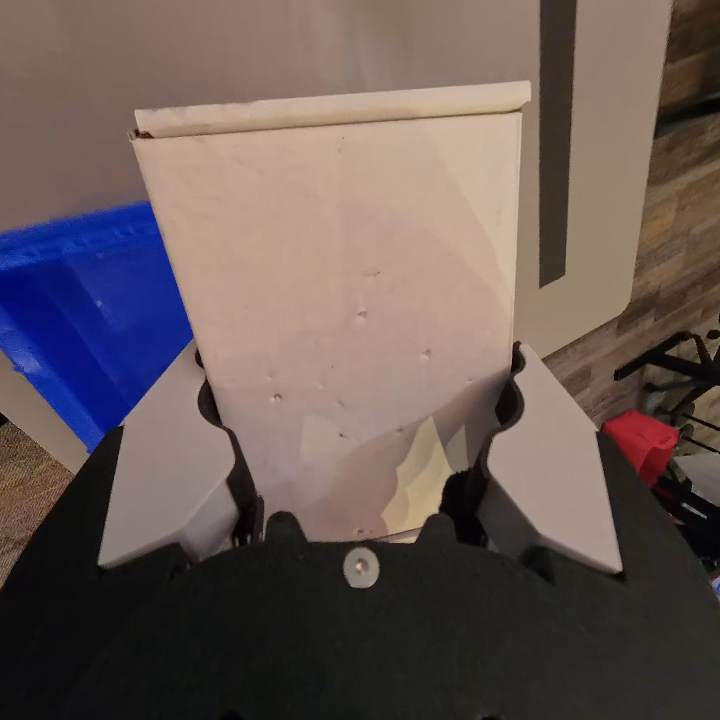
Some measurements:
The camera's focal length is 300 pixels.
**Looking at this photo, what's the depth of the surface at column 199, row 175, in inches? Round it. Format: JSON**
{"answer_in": 3}

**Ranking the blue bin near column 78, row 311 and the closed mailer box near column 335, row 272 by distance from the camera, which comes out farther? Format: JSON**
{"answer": "blue bin"}

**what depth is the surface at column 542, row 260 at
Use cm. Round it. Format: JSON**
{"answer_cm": 40}

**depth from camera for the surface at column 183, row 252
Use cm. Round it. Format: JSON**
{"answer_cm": 8}

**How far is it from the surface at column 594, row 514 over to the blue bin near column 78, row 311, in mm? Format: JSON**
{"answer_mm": 327}

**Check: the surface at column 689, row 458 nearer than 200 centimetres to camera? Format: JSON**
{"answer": false}

